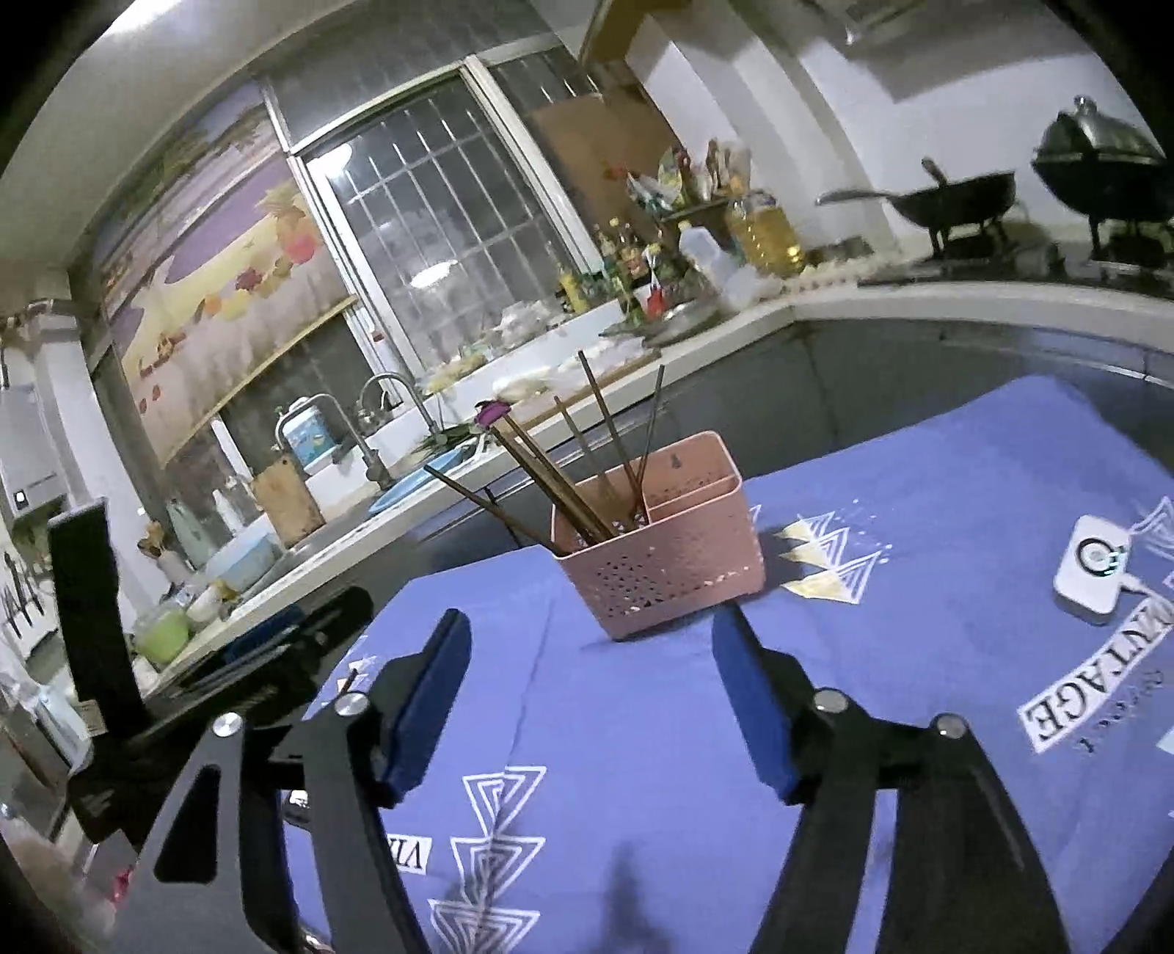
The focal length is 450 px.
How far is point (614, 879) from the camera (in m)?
0.21
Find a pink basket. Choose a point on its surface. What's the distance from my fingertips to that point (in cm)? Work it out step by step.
Where the fingertips would meet: at (592, 628), depth ≈ 12.9 cm
Pink basket: at (698, 555), depth ≈ 35.3 cm
Ahead = object depth - fingertip depth = 35.3 - 12.9 = 22.4 cm
Right of the fingertips ≈ 8.7 cm
Down from the fingertips ≈ 0.4 cm
Total distance = sqrt(ahead^2 + right^2 + down^2) = sqrt(22.4^2 + 8.7^2 + 0.4^2) = 24.0 cm
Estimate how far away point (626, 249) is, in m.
1.26
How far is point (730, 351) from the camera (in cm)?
84.5
